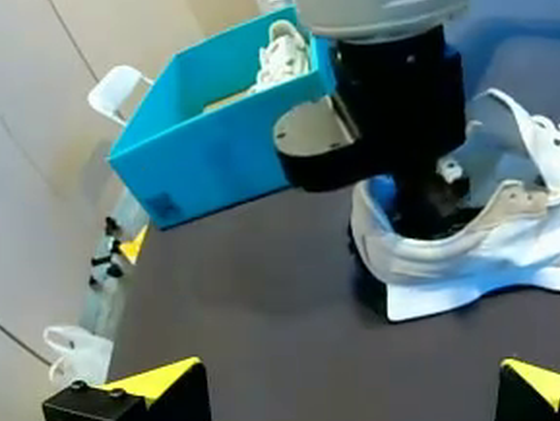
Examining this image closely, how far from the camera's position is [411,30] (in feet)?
0.566

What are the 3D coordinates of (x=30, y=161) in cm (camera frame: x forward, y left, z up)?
(171.4, 122.7, 22.7)

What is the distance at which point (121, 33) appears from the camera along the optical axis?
2.309m

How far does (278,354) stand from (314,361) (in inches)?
1.57

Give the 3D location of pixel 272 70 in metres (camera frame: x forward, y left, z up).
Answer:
(0.587, 0.016, 0.206)

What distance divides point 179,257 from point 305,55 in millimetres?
348

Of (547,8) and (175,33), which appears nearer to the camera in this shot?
(547,8)

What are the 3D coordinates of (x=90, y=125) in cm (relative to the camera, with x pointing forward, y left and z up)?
(224.9, 116.0, 49.9)

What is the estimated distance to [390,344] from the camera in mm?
324

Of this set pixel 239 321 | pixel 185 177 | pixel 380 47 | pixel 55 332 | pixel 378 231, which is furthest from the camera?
pixel 55 332

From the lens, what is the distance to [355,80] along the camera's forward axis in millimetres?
206

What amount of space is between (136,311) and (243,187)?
0.702 ft

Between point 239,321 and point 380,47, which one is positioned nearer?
point 380,47

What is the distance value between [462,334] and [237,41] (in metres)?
0.675

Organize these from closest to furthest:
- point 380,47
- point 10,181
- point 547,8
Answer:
point 380,47, point 547,8, point 10,181

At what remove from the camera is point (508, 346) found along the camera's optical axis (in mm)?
272

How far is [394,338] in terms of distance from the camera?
0.325 m

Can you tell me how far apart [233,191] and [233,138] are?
0.082 metres

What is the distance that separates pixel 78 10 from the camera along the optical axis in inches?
82.00

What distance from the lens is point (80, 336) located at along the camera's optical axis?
1402 millimetres

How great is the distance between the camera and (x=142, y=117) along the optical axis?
614 millimetres

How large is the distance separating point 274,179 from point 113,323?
1.592 meters

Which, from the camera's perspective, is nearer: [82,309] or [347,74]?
[347,74]
